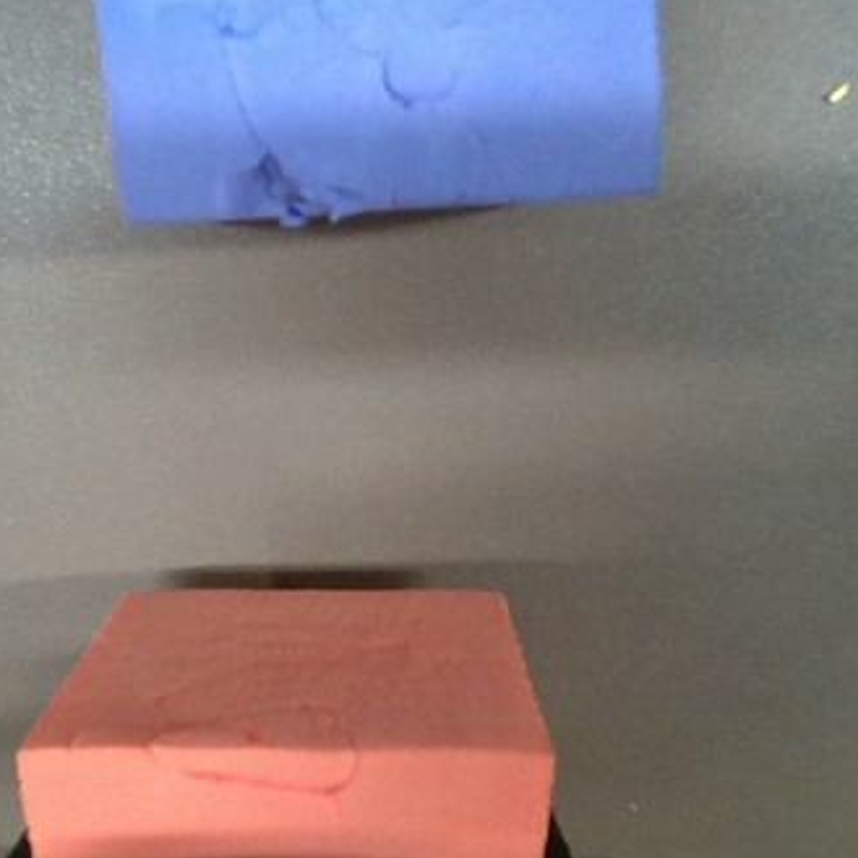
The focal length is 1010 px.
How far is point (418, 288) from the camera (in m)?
0.174
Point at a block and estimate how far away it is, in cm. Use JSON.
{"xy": [285, 786], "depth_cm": 11.7}
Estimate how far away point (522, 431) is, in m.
0.181
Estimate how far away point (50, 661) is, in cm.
18.8
